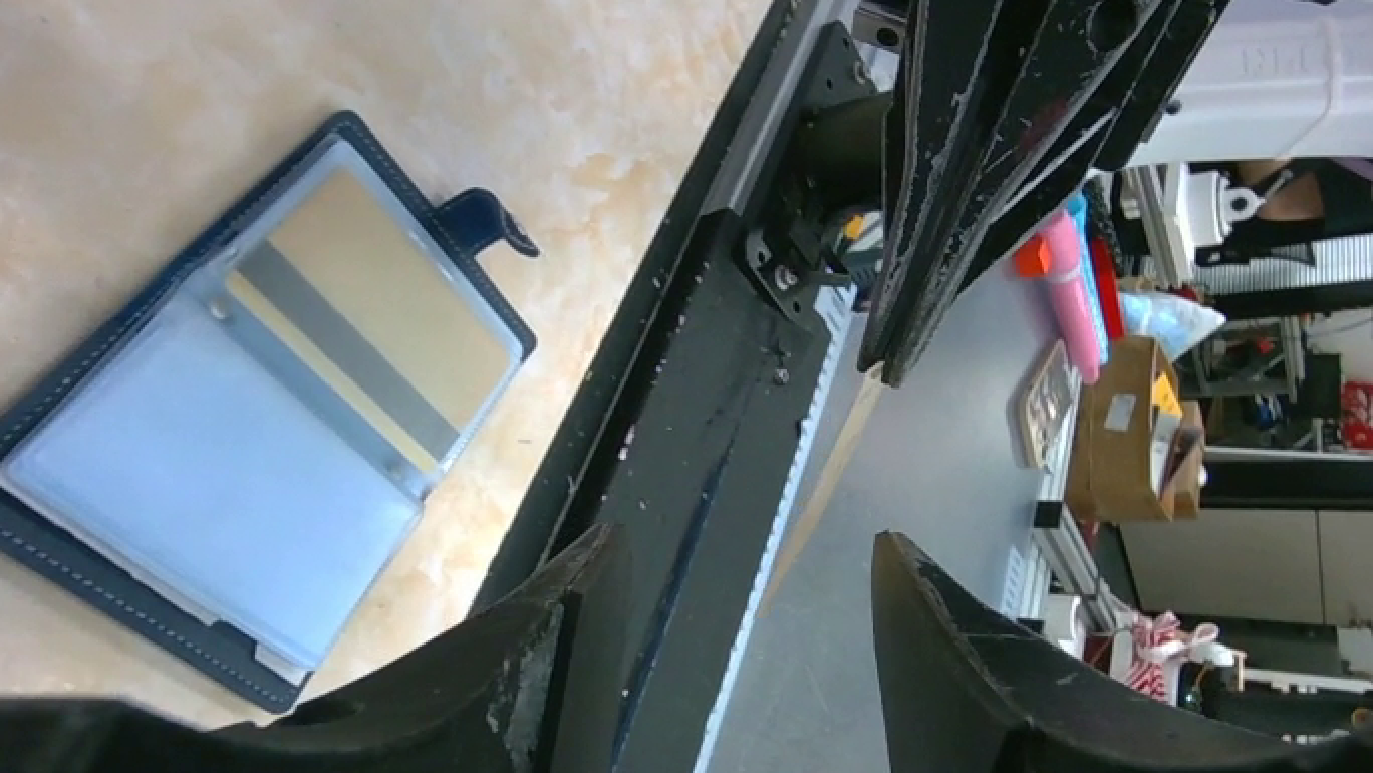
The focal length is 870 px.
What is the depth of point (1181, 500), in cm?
354.2
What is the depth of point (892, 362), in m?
0.187
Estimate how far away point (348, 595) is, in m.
0.263
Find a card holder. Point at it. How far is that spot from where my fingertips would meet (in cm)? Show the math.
Where the fingertips would meet: pixel (744, 555), depth ≈ 14.9 cm
Card holder: pixel (207, 470), depth ≈ 23.1 cm
Forward = object depth - fingertip depth = 23.1 - 14.9 = 8.2 cm
Right of the fingertips ≈ -14.4 cm
Down from the fingertips ≈ -1.2 cm
Straight-line distance = sqrt(forward^2 + right^2 + down^2) = sqrt(8.2^2 + (-14.4)^2 + (-1.2)^2) = 16.6 cm
